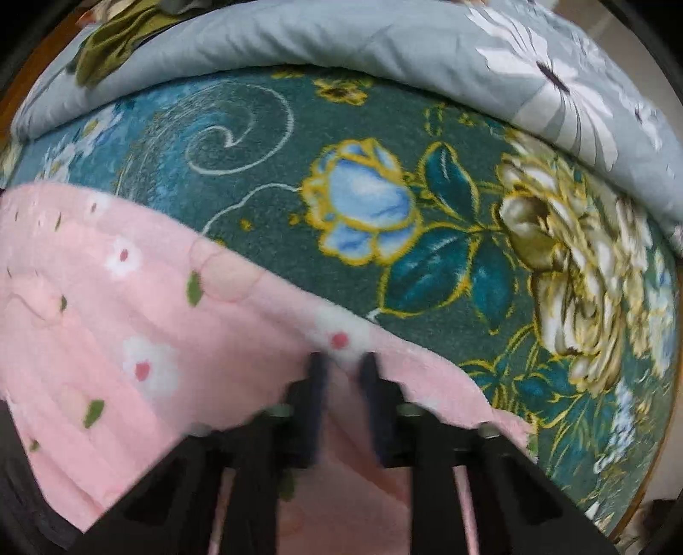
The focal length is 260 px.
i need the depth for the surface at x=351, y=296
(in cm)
I'd estimate 13.7 cm.

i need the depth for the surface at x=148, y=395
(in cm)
I'd estimate 9.7 cm.

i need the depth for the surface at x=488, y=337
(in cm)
I'd estimate 13.7 cm.

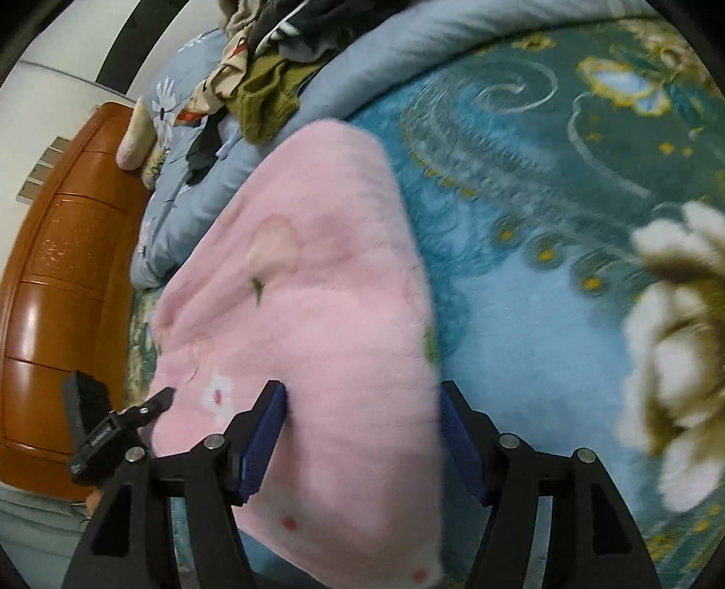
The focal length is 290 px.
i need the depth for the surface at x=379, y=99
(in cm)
I'd estimate 23.8 cm.

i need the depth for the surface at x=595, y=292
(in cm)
I'd estimate 10.2 cm.

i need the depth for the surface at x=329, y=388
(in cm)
I'd estimate 10.6 cm.

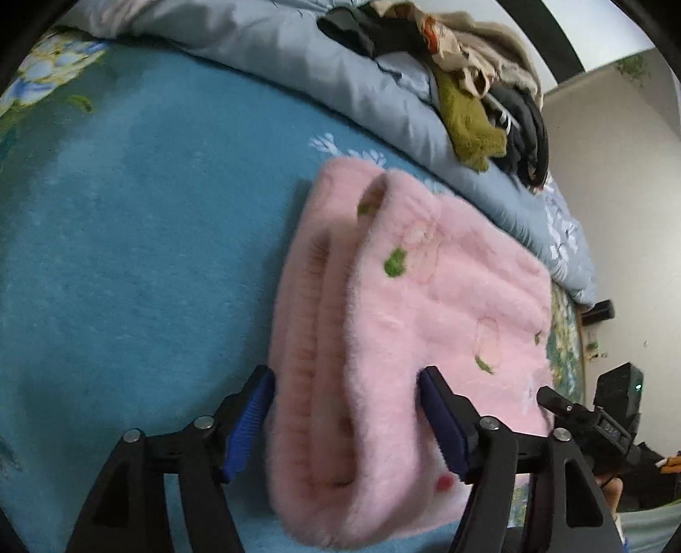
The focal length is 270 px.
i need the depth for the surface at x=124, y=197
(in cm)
I'd estimate 11.1 cm.

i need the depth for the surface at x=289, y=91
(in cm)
I'd estimate 21.5 cm.

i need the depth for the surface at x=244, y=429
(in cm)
I'd estimate 7.5 cm.

